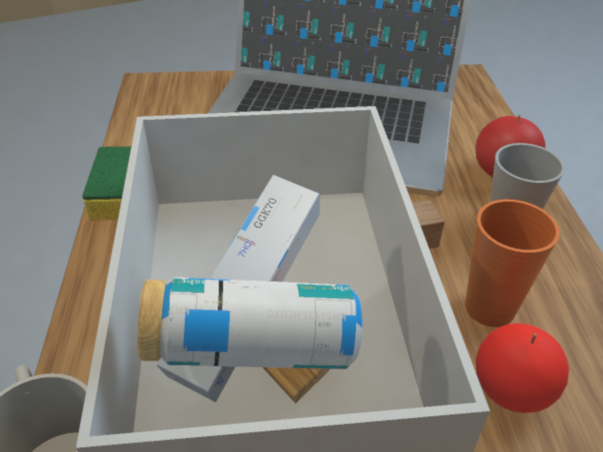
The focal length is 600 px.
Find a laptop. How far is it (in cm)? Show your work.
Position in the image: (356, 69)
Endpoints: (234, 66), (452, 98)
Size in the image = √((452 - 234)² + (98 - 66)²) = 220 px
Physical size ≈ 33.9 cm
Depth = focal length × physical size / size in the image = 600 × 33.9 / 220 = 92.5 cm
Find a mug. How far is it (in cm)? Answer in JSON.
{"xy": [40, 412], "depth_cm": 47.1}
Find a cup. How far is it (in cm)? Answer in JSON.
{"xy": [528, 168], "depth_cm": 69.6}
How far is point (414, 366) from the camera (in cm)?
54.6
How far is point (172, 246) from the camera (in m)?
0.669
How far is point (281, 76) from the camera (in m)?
0.940
